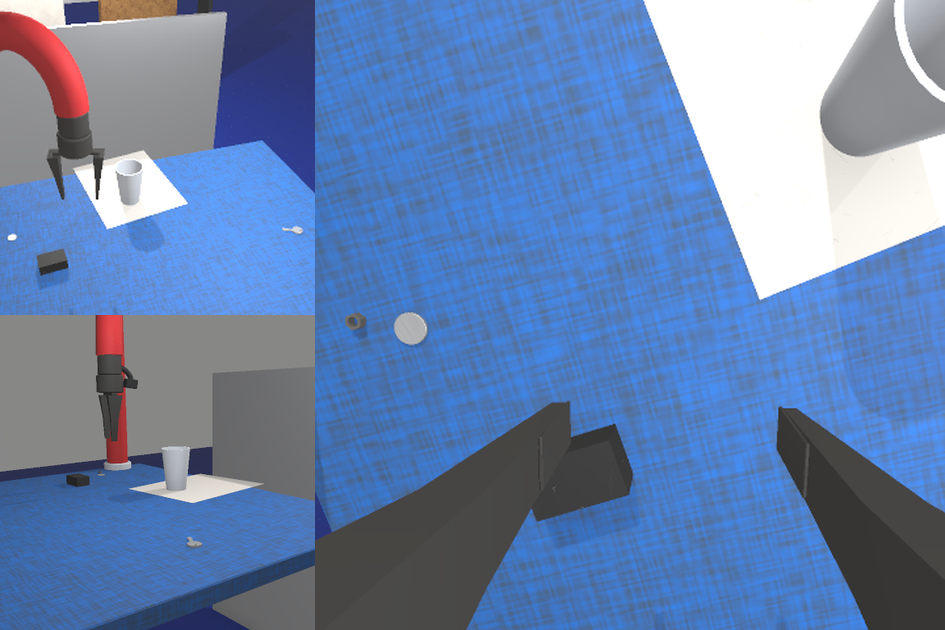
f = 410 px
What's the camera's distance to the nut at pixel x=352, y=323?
28.2 centimeters.
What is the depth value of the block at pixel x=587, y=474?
25.3 centimeters.
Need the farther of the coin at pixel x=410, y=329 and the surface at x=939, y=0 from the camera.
The coin at pixel x=410, y=329.
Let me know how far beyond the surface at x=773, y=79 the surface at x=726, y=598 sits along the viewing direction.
5.2 centimeters.
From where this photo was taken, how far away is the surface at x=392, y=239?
27.3 centimeters.
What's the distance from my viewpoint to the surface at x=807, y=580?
27.1 centimeters.
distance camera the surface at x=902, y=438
24.9 centimeters.
